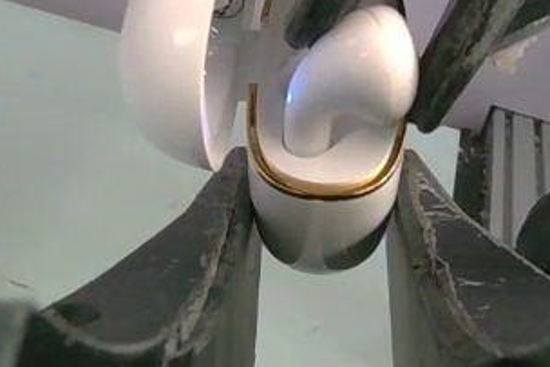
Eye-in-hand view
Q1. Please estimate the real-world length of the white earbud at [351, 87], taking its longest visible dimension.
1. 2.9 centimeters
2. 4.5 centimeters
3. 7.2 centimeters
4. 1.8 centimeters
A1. 4

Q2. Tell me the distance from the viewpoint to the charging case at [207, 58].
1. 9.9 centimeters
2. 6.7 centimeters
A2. 1

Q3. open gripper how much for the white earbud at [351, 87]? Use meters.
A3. 0.013 meters

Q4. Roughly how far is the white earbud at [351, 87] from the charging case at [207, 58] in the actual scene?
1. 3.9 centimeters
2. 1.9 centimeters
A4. 2

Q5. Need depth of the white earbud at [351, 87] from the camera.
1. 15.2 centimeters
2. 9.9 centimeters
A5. 2

